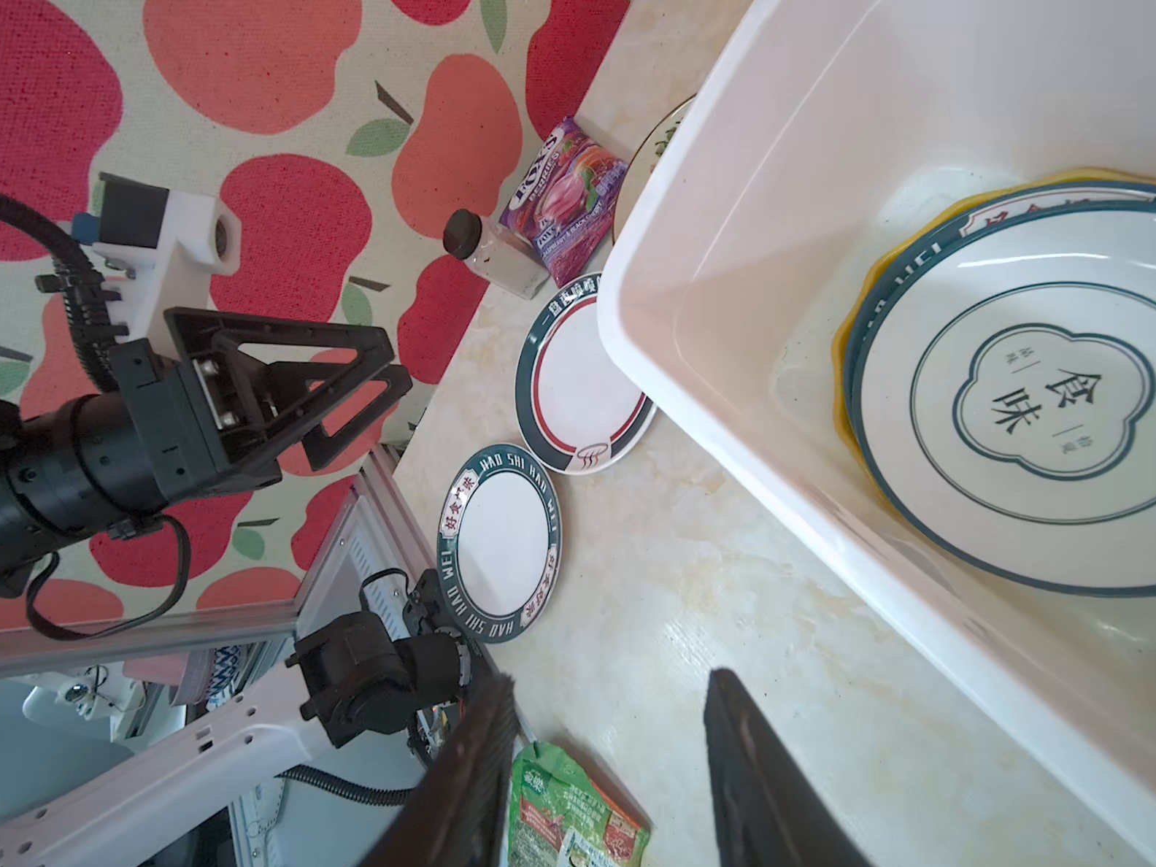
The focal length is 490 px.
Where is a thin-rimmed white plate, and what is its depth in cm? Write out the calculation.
Position in the image: (1074, 409)
Endpoints: (1075, 206), (1075, 592)
Span in pixels = 592 − 206 = 386 px
Physical span ≈ 17.4 cm
Depth = focal length × physical span / span in pixels = 490 × 17.4 / 386 = 22.1 cm
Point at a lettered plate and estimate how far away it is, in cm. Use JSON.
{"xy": [582, 411], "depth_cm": 46.5}
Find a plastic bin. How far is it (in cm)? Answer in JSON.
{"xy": [870, 111], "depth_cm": 26.8}
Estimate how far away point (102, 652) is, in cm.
58.0
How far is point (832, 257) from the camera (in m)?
0.336
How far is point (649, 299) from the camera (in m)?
0.251
